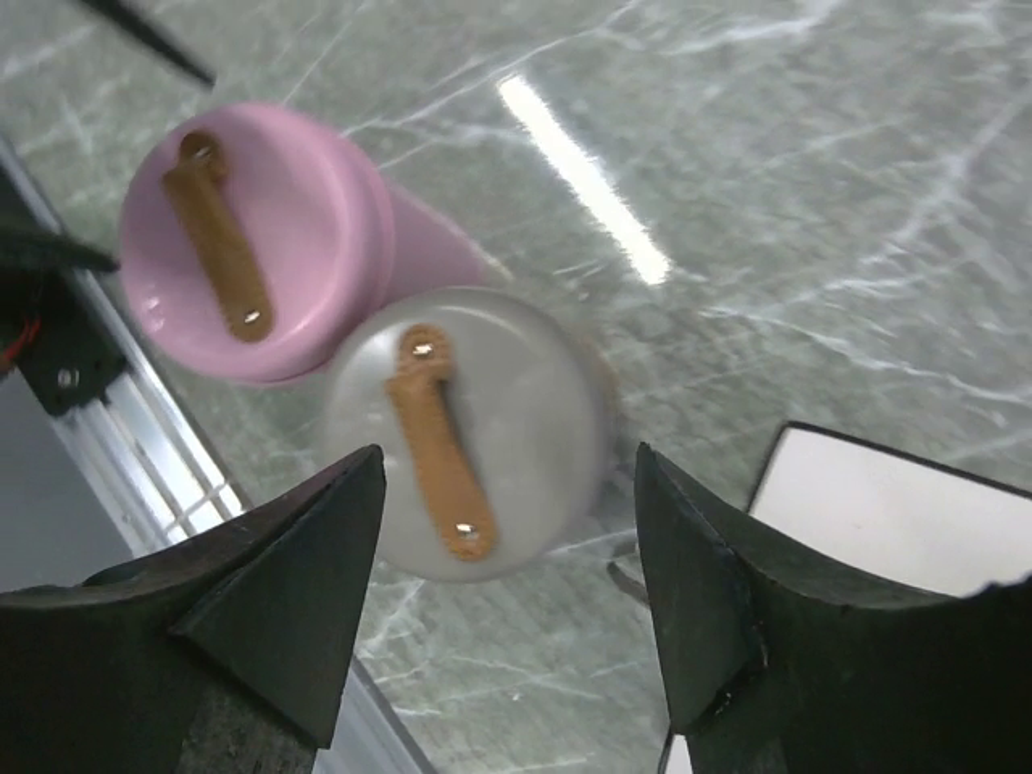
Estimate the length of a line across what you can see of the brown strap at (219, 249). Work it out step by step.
True span ~ 8.1 cm
Edge pixels: (184, 138), (248, 341)
Apparent span = sqrt((248 - 184)**2 + (341 - 138)**2) = 213 px
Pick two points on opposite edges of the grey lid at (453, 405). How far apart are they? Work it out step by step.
True span ~ 10.1 cm
Edge pixels: (392, 306), (545, 551)
Apparent span = sqrt((545 - 392)**2 + (551 - 306)**2) = 289 px
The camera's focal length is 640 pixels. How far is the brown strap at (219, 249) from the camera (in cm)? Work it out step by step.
Distance from the camera = focal length * true span / apparent span = 640 * 8.1 / 213 = 24.3 cm
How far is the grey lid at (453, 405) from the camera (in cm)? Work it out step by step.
Distance from the camera = focal length * true span / apparent span = 640 * 10.1 / 289 = 22.4 cm
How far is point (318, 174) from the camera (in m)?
0.228
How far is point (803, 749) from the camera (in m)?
0.062
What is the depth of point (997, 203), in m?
0.331
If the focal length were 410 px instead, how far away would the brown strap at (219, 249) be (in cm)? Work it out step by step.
Distance from the camera = focal length * true span / apparent span = 410 * 8.1 / 213 = 15.6 cm
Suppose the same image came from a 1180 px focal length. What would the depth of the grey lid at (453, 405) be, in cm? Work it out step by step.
Distance from the camera = focal length * true span / apparent span = 1180 * 10.1 / 289 = 41.2 cm
